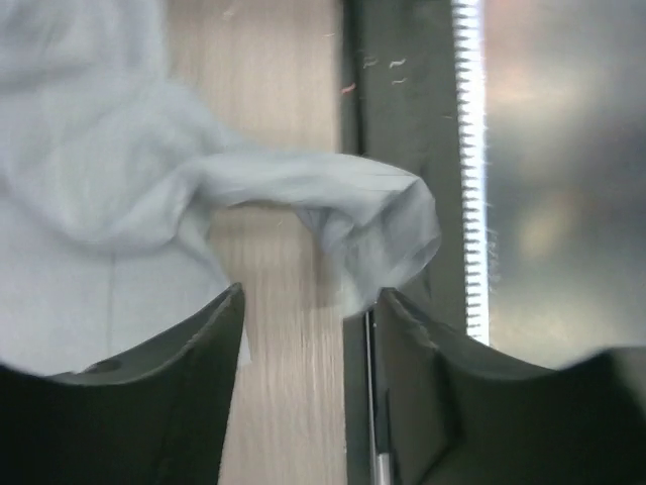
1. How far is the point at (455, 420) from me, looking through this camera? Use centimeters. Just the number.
7.0
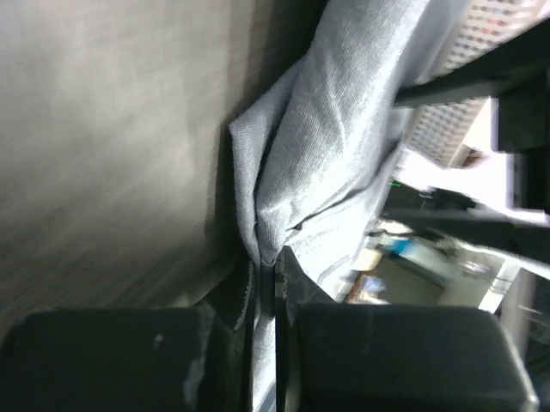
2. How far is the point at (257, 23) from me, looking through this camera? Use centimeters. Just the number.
8.8
